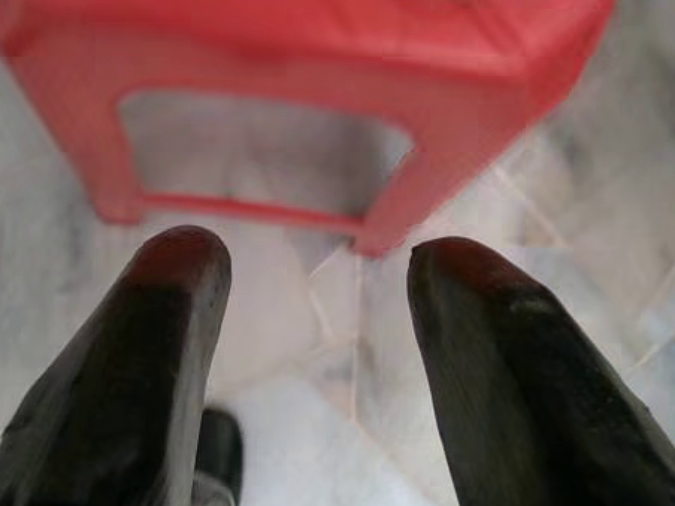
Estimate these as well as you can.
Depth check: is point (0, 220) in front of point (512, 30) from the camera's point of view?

no

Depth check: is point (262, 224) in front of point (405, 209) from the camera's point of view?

no

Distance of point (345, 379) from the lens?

26.0 inches

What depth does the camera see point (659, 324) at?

28.7 inches

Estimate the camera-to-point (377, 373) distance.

26.2 inches

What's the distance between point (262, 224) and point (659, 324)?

18.5 inches

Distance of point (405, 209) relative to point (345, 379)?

11.3 inches

